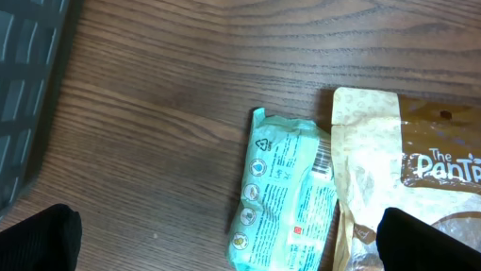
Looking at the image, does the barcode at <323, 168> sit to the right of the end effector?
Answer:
yes
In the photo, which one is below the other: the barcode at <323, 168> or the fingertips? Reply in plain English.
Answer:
In the photo, the fingertips are below the barcode at <323, 168>.
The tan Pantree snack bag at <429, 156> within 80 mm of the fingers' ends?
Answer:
no
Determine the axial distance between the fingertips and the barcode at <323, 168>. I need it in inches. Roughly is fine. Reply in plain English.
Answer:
The forward distance from the fingertips along the gripper's pointing direction to the barcode at <323, 168> is 5 in.
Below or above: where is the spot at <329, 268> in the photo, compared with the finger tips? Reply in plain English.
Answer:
In the photo, the spot at <329, 268> is below the finger tips.
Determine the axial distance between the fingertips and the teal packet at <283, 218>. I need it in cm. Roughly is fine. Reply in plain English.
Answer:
Along where the gripper points, the separation between its tips and the teal packet at <283, 218> is 10 cm.
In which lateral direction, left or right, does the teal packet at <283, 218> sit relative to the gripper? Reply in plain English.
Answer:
Measured against the claw, the teal packet at <283, 218> lies right.
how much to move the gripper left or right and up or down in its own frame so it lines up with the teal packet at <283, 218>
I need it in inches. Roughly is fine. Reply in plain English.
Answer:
The sideways and vertical offset from the gripper's axis to the teal packet at <283, 218> is 2 in to the right and 4 in down.
